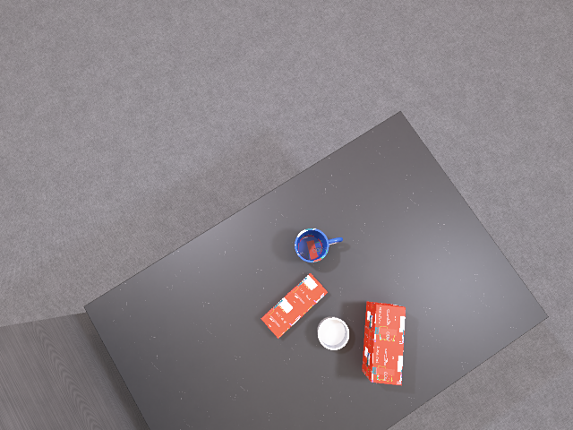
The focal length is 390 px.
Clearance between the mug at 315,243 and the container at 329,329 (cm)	13.7
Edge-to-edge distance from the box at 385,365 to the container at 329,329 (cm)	4.4
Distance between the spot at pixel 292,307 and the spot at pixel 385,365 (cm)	24.5
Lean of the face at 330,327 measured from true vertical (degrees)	90
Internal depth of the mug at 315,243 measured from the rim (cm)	7.9
